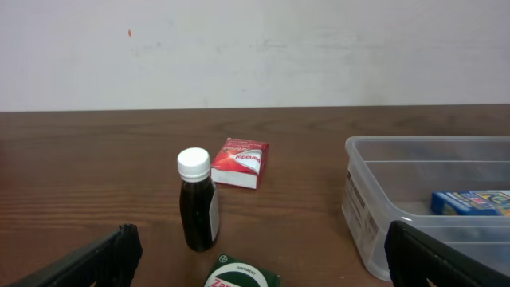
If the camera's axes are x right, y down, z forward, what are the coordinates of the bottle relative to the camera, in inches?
-2.2, 2.0, 9.8
